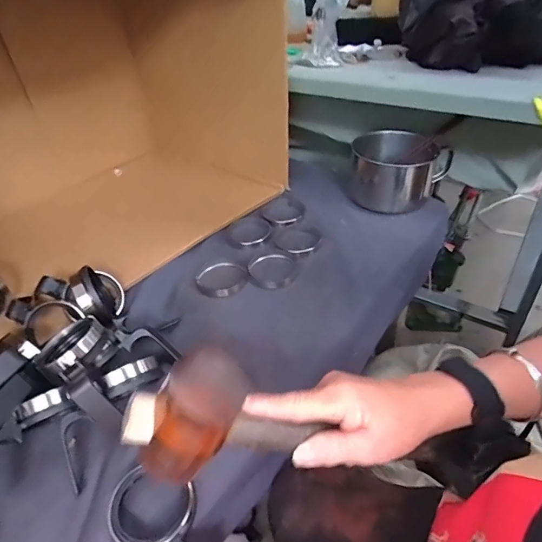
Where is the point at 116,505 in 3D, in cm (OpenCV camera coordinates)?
(-13.2, 19.9, 34.4)

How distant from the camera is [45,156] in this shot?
0.752 m

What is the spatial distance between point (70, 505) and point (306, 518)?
224 millimetres

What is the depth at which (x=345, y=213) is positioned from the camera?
0.658 m

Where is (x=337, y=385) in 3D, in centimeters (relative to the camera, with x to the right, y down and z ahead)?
(4.8, 8.4, 29.7)

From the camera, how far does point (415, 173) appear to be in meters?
0.625

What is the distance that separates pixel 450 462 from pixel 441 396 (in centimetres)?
5.6

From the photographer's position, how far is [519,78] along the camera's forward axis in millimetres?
596

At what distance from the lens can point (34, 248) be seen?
2.488ft

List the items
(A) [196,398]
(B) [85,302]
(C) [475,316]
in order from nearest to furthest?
1. (A) [196,398]
2. (B) [85,302]
3. (C) [475,316]

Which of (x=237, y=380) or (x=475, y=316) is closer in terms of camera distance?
(x=237, y=380)

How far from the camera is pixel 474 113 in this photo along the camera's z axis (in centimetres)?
54.5

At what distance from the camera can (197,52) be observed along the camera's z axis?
0.713 metres

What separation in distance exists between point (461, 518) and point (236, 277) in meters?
0.378

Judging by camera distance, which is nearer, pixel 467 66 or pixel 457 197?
pixel 467 66

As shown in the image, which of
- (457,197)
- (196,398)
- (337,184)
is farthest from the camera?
(457,197)

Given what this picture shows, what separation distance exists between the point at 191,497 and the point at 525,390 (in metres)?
0.299

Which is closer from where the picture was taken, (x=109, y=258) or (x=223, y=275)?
(x=223, y=275)

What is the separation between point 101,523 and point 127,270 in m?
0.484

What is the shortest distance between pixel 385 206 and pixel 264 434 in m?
0.523

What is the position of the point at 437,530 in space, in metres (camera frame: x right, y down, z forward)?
(0.137, 0.214, 0.334)

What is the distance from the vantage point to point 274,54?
61.3 centimetres

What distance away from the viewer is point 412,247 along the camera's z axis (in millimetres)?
675
